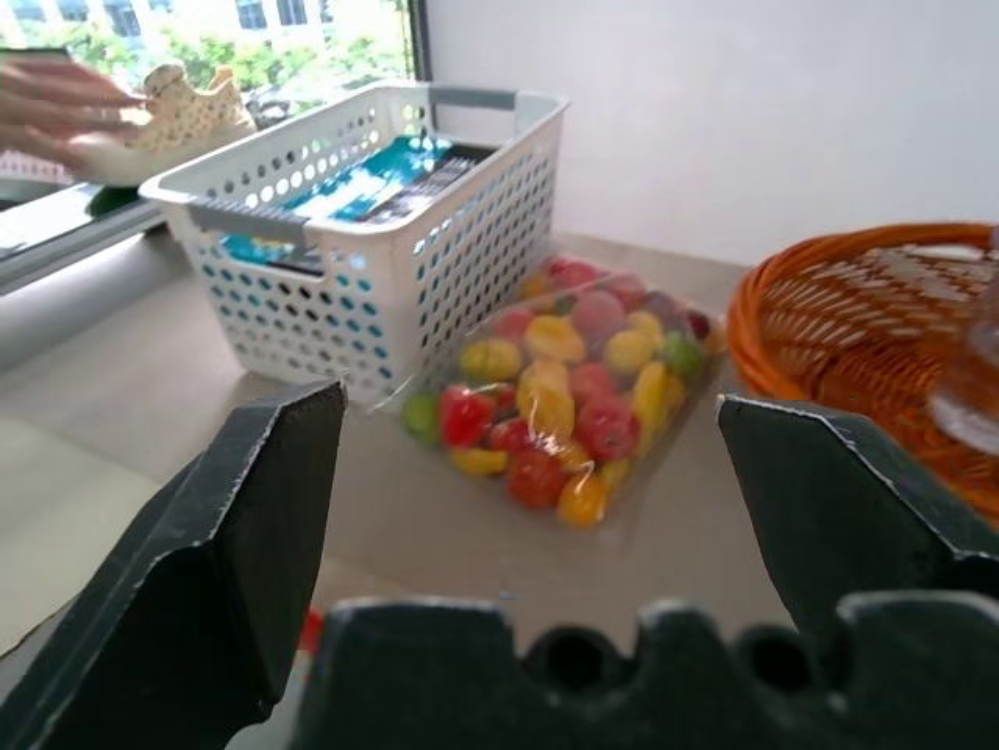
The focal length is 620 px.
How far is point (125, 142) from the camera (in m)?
0.53
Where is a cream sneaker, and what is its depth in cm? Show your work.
Pixel: (192, 124)
Edge pixels: (81, 155), (237, 86)
Span in pixels = sqrt((237 - 81)^2 + (155 - 86)^2) = 171 px
Physical span: about 14.9 cm
Distance = focal length * physical span / span in pixels = 620 * 14.9 / 171 = 54.0 cm
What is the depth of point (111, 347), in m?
0.46
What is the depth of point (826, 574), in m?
0.07
